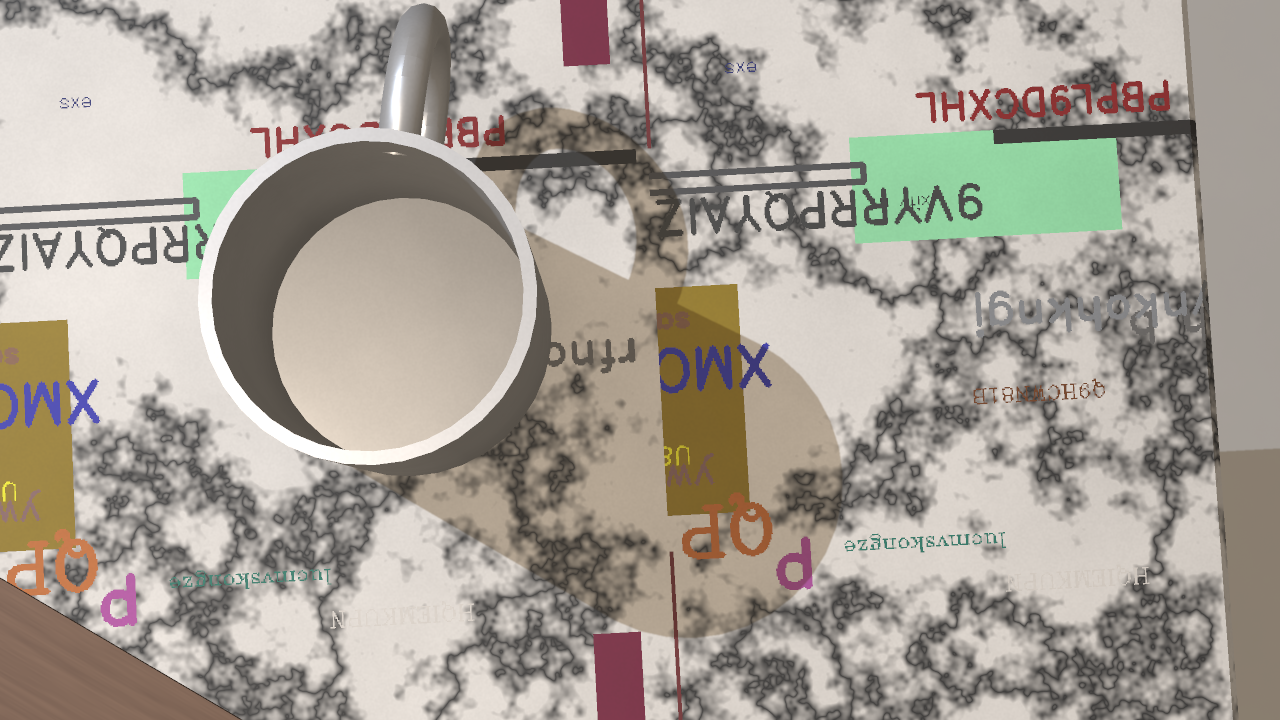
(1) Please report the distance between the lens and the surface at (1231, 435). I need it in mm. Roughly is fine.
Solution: 1528 mm
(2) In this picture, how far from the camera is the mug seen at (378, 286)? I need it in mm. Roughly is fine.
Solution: 614 mm
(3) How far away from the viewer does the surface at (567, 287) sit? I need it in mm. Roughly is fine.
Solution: 618 mm
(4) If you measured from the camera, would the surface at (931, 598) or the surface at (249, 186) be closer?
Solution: the surface at (249, 186)
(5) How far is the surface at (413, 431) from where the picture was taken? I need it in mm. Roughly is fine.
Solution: 611 mm
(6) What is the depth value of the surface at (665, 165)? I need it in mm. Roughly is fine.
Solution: 620 mm
